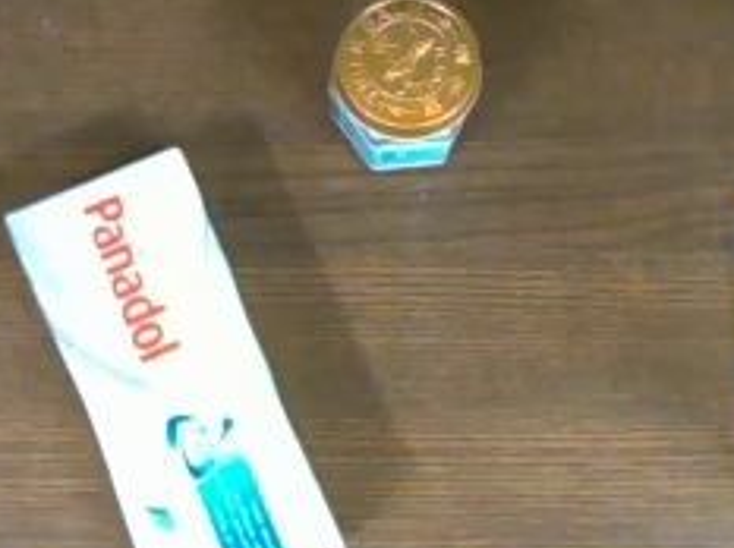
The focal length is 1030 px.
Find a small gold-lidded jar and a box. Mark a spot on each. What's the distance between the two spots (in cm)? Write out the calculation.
Small gold-lidded jar: pixel (407, 58), depth ≈ 27.5 cm
Box: pixel (121, 247), depth ≈ 27.6 cm
Offset in the image plane ≈ 9.3 cm
Depth offset = 27.6 - 27.5 = 0.1 cm
Total distance = sqrt(offset in the image plane^2 + depth offset^2) = sqrt(9.3^2 + 0.1^2) = 9.3 cm
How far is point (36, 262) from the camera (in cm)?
27.3
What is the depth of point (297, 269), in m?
0.310
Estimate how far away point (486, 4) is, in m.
0.338
